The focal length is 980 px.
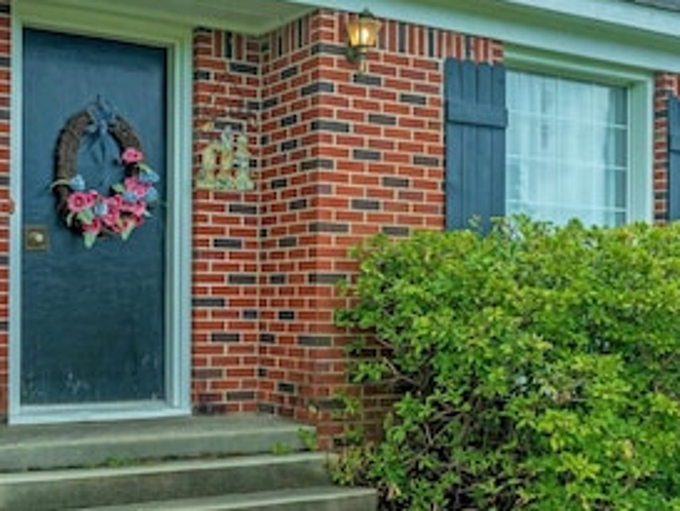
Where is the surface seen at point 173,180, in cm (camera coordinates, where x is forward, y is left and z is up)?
(547, 94, 42)

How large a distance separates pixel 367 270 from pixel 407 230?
0.52 metres

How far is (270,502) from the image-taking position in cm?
434

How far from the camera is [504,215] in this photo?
243 inches

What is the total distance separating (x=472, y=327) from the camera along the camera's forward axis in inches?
176

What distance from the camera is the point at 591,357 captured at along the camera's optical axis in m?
4.29

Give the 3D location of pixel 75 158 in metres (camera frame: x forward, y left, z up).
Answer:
(5.17, 1.41, 0.52)

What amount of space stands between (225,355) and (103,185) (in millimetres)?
1171

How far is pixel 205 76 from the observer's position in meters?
5.59

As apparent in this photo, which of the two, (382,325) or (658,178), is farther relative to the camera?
(658,178)

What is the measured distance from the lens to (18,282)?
494cm

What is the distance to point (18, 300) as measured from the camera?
494 cm

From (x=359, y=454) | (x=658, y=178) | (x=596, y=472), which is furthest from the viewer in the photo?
(x=658, y=178)

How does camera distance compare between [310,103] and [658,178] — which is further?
[658,178]

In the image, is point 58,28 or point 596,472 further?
point 58,28

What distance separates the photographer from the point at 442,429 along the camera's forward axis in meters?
4.81

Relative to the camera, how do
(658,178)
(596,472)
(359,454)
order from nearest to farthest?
(596,472) < (359,454) < (658,178)

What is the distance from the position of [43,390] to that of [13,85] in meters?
1.59

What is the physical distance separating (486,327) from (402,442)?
780 mm

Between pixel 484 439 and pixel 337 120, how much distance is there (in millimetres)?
1855

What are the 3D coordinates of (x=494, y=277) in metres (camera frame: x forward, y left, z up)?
(4.57, -0.70, -0.11)

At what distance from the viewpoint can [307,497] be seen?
448 centimetres

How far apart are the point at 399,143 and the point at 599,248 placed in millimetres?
1374
